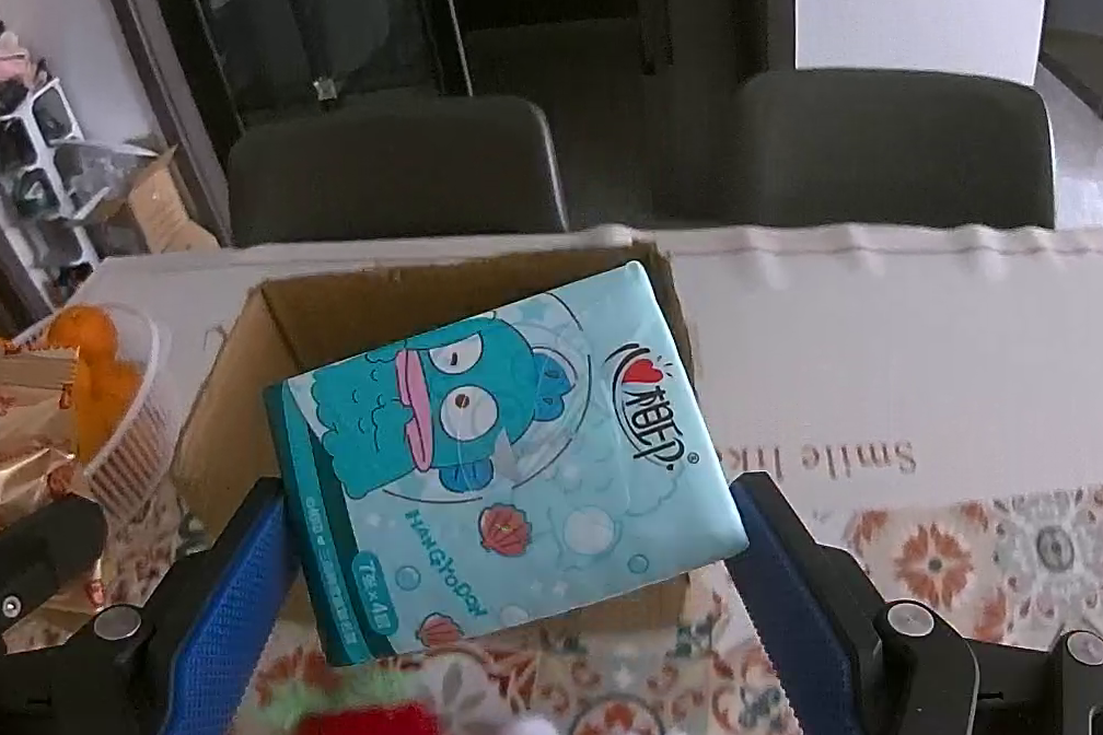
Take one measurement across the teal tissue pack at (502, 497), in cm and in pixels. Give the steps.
Physical size ~ 5.0 cm
Opposite edges: (445, 326), (543, 618)
Size in pixels = sqrt((543 - 445)**2 + (618 - 326)**2) = 308 px
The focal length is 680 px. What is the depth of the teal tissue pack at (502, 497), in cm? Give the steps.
Depth = focal length * physical size / size in pixels = 680 * 5.0 / 308 = 11.0 cm
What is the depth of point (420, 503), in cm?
10.1
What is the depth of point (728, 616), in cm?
33.0
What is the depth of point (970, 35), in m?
1.100
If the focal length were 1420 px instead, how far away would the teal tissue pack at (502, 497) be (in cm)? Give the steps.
Depth = focal length * physical size / size in pixels = 1420 * 5.0 / 308 = 23.1 cm
